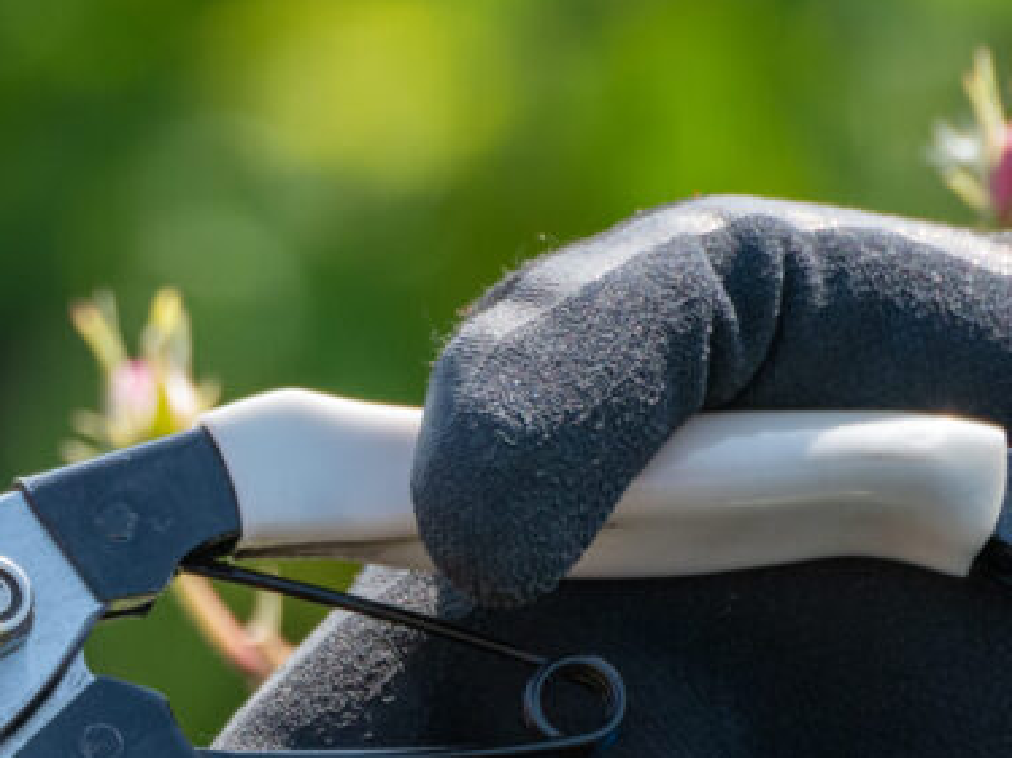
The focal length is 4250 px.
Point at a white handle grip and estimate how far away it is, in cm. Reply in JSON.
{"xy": [662, 508], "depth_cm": 51.3}
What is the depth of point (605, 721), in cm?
51.7
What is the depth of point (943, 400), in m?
0.533
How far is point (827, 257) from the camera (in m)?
0.526
